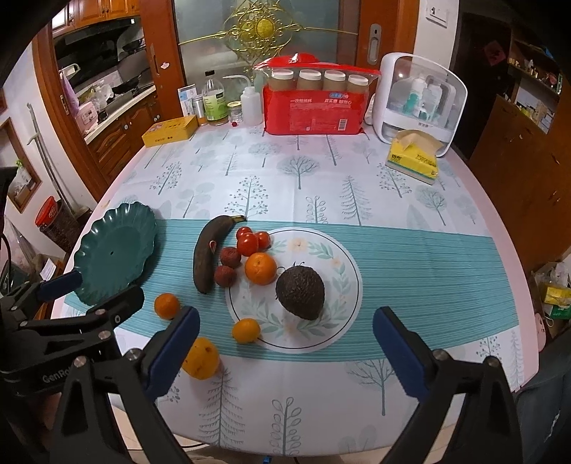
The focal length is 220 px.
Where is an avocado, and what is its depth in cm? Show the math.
Position in the image: (300, 290)
Endpoints: (278, 278), (324, 301)
Size in pixels = √((324 - 278)² + (301 - 278)²) = 51 px
True size ≈ 6.4 cm
Depth = focal length × true size / size in pixels = 220 × 6.4 / 51 = 27.6 cm
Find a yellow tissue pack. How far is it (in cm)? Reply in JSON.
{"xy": [413, 149], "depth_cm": 42.8}
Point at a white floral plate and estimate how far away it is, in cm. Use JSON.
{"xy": [286, 332], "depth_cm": 27.4}
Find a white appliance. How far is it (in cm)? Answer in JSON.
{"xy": [419, 94], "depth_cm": 44.0}
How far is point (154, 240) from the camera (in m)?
0.36
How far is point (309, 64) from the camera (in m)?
0.40
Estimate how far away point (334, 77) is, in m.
0.41
